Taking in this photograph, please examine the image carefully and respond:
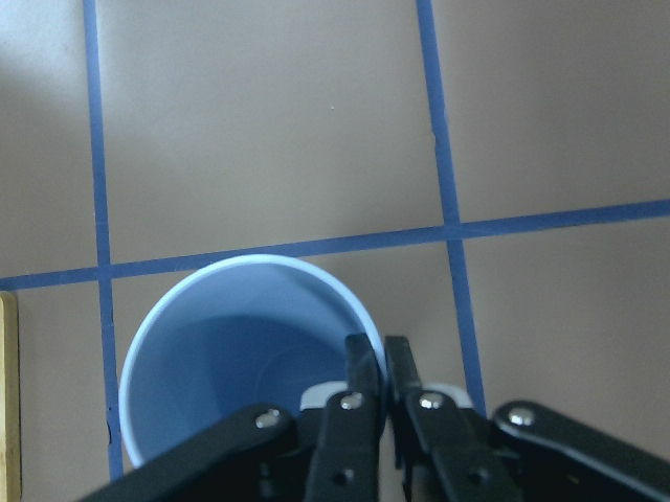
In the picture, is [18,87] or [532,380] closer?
[532,380]

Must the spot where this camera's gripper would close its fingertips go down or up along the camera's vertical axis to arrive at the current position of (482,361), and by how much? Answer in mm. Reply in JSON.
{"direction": "down", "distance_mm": 29}

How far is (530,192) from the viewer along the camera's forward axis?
297mm

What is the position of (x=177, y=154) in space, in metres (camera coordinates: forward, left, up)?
(0.338, 0.115, 0.066)

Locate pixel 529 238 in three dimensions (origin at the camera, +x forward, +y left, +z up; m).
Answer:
(0.295, -0.112, 0.006)

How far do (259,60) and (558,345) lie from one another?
0.265m

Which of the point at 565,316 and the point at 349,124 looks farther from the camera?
the point at 349,124

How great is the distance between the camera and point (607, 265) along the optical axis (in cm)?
28.7

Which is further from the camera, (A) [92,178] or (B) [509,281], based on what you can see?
(A) [92,178]

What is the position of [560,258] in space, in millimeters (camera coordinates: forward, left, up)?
(291, -129, -6)

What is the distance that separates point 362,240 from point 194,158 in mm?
130

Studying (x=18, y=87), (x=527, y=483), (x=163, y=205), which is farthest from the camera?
(x=18, y=87)

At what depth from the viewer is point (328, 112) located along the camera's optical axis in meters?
0.321

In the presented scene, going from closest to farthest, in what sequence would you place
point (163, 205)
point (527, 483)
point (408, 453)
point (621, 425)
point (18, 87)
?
1. point (527, 483)
2. point (408, 453)
3. point (621, 425)
4. point (163, 205)
5. point (18, 87)

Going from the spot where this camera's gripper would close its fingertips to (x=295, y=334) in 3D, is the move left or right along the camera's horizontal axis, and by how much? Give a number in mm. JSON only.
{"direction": "left", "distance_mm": 33}

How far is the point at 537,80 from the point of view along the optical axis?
11.82 inches

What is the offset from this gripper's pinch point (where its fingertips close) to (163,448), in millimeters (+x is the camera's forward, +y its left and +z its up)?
(2, 71, -27)

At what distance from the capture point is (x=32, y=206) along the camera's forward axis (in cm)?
35.5

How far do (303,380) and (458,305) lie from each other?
113 millimetres

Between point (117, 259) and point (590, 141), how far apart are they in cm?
31.7

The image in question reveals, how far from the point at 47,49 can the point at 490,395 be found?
0.393m

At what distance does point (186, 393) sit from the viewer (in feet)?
0.603

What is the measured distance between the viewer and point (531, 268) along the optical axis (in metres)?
0.294

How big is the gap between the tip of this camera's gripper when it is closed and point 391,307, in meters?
0.149

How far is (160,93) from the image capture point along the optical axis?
343mm

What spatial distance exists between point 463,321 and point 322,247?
9.9 centimetres

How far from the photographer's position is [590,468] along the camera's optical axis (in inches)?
3.59
